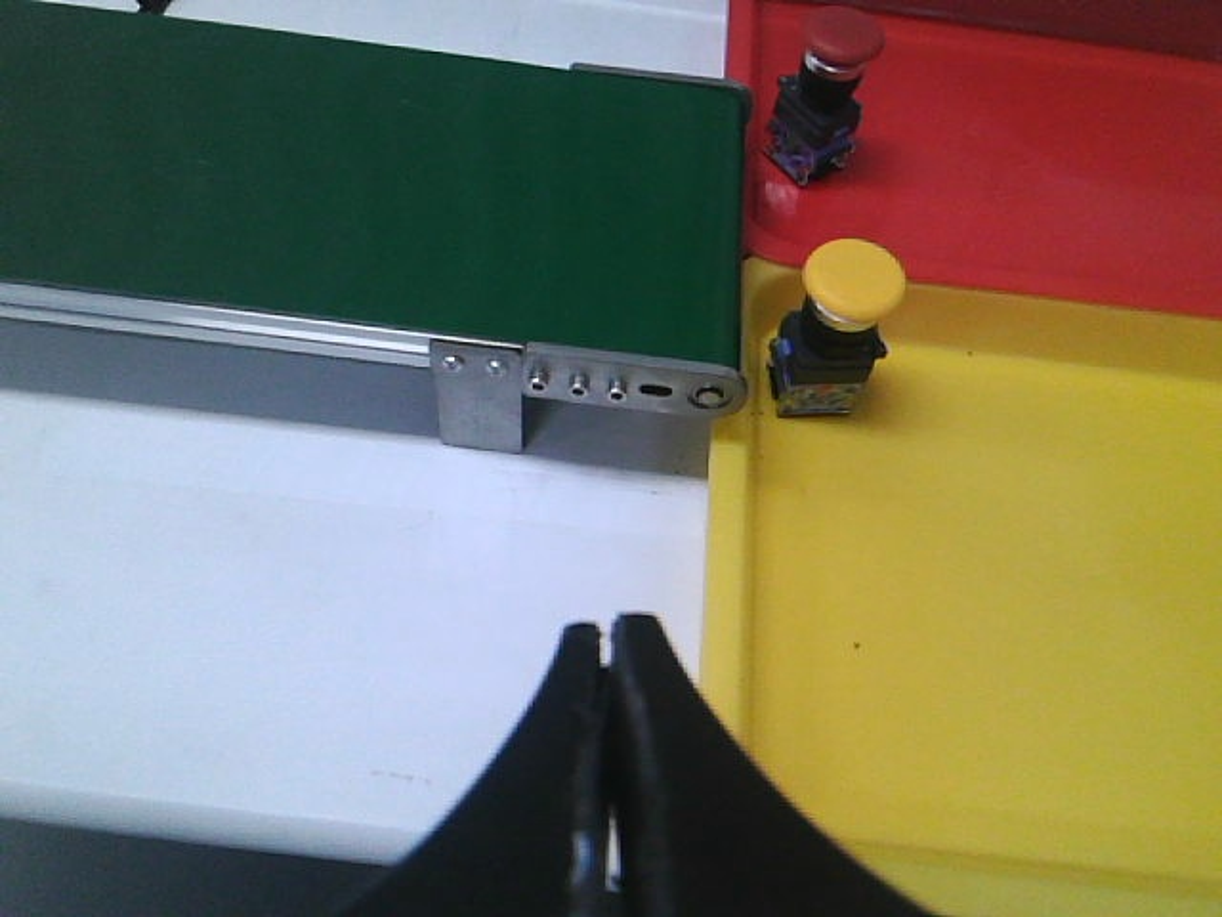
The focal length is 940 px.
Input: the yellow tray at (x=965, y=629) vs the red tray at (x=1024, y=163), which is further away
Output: Of the yellow tray at (x=965, y=629) and the red tray at (x=1024, y=163), the one farther from the camera is the red tray.
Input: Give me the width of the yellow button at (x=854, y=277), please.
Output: The yellow button at (x=854, y=277) measures 3.6 centimetres across.
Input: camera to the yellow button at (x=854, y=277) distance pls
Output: Seen from the camera, the yellow button at (x=854, y=277) lies at a depth of 34.8 centimetres.
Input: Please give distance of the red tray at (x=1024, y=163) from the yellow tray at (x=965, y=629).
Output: The distance of the red tray at (x=1024, y=163) from the yellow tray at (x=965, y=629) is about 27.3 centimetres.
